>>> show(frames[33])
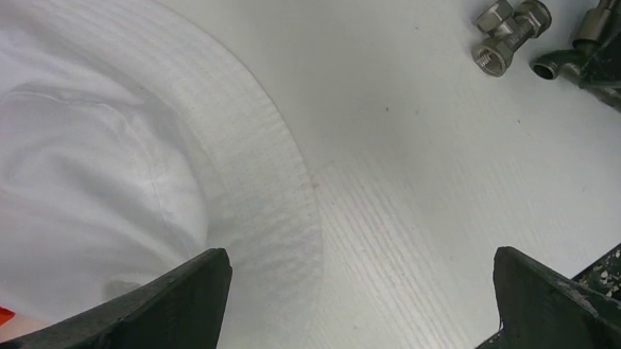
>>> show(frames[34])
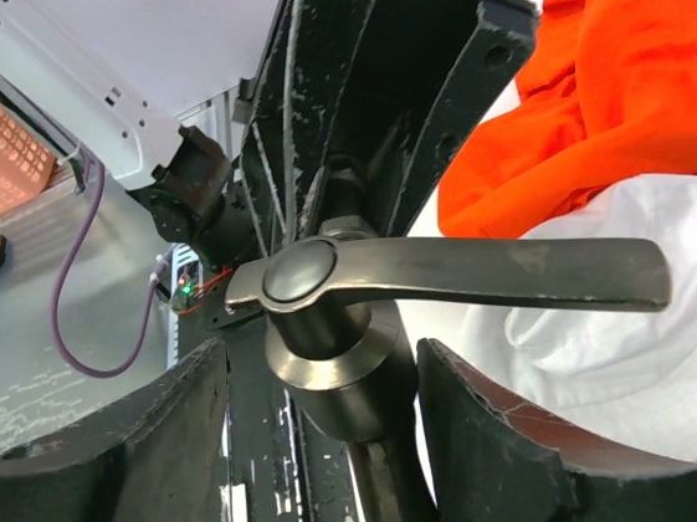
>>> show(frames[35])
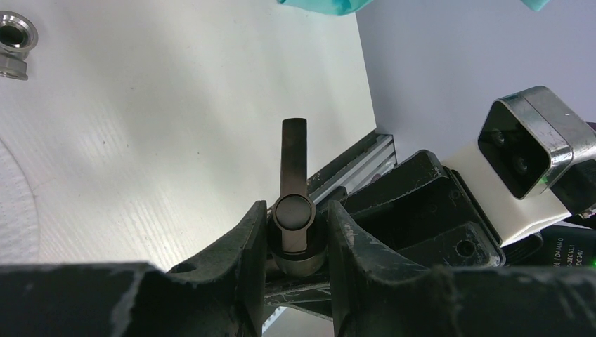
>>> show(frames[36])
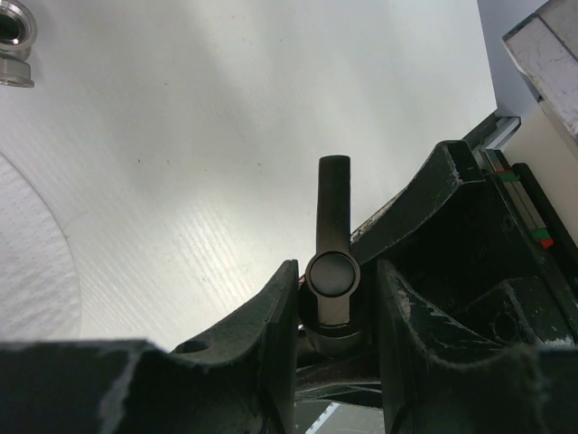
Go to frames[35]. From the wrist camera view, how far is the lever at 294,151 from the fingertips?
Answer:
0.028m
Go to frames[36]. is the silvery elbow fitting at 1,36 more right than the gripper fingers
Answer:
no
